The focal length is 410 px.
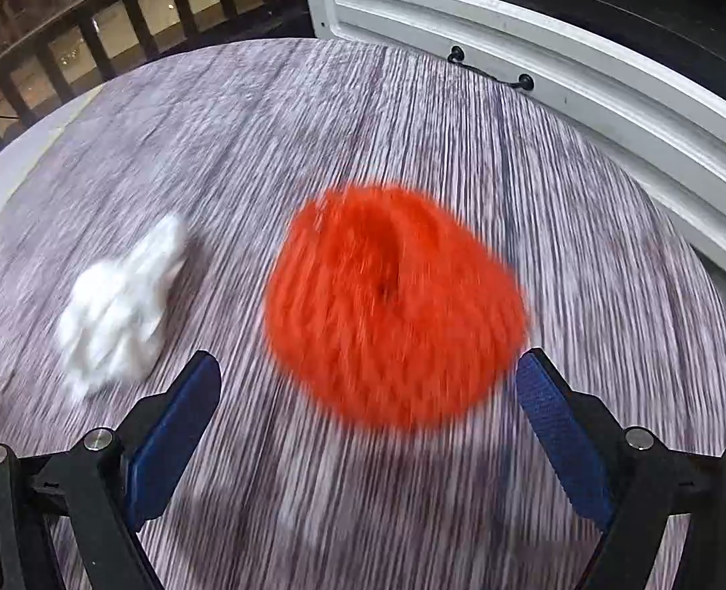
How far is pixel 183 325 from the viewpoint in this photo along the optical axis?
175 millimetres

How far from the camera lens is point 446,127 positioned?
22.0 centimetres

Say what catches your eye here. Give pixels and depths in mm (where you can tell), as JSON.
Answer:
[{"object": "white cabinet", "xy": [603, 129], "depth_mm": 316}, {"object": "orange net", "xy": [390, 302]}, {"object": "tissue", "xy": [119, 309], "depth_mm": 141}]

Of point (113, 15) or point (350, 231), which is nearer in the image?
point (350, 231)

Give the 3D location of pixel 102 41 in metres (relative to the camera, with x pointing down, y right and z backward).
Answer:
(-0.682, -0.747, -0.819)

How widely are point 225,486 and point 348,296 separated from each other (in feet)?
0.28

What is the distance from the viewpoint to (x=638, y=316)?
143 millimetres

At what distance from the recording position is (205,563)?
11.9 centimetres

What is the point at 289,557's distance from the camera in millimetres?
120

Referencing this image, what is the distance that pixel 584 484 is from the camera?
0.235 feet

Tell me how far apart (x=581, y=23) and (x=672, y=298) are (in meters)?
0.28

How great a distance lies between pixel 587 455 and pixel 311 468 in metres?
0.10

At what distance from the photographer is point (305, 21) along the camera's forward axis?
3.419 ft

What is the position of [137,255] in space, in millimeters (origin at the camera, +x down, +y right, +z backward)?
(-14, -96, -155)

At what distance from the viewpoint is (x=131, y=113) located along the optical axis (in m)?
0.30

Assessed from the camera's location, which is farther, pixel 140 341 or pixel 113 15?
pixel 113 15

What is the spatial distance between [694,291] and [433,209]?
0.13 m

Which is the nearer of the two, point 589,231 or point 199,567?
point 199,567
